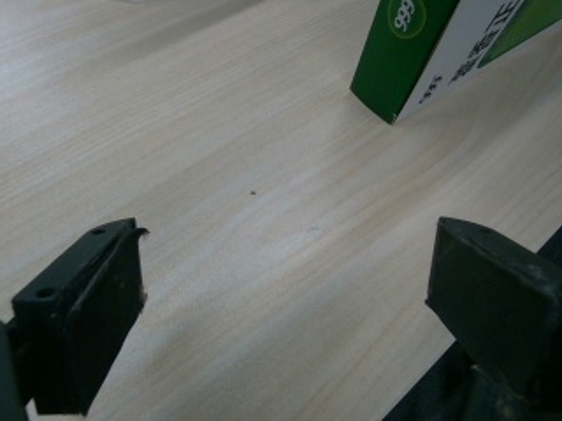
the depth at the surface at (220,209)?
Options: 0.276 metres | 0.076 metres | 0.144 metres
0.144 metres
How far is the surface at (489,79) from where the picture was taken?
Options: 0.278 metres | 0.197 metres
0.197 metres
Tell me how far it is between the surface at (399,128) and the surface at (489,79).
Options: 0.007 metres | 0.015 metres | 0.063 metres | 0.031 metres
0.063 metres
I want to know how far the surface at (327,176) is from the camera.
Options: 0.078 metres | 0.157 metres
0.157 metres
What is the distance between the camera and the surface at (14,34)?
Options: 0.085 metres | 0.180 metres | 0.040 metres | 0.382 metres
0.180 metres
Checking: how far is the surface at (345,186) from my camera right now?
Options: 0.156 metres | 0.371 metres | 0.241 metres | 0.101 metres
0.156 metres
